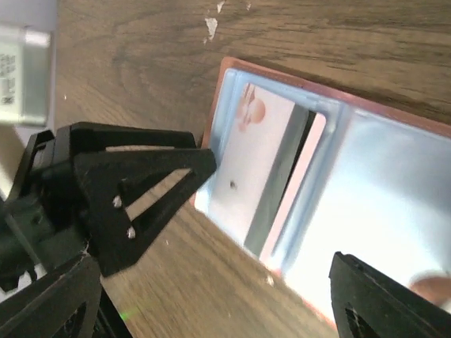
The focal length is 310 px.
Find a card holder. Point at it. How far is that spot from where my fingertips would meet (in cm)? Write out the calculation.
Where the fingertips would meet: pixel (214, 272), depth ≈ 9.5 cm
Card holder: pixel (373, 191), depth ≈ 12.4 cm
Ahead = object depth − fingertip depth = 12.4 − 9.5 = 2.9 cm
Right of the fingertips ≈ 6.5 cm
Down from the fingertips ≈ -2.2 cm
Distance = √(ahead² + right² + down²) = √(2.9² + 6.5² + (-2.2)²) = 7.4 cm
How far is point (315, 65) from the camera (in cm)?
14.9
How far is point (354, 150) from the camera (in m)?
0.128
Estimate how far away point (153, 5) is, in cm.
25.1
